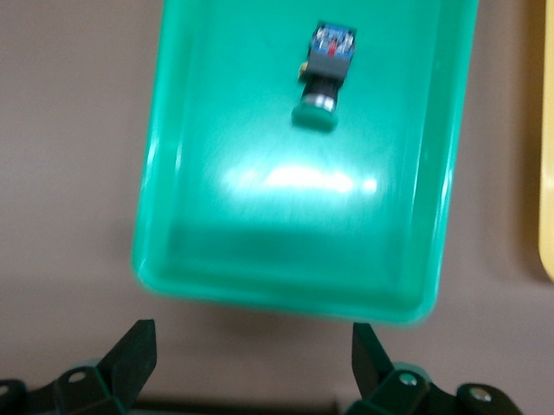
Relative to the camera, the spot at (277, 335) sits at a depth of 29.9 cm.
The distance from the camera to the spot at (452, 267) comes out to 29.6 cm.
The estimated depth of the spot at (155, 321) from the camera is 30.0 cm.
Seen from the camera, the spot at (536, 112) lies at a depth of 29.2 cm.
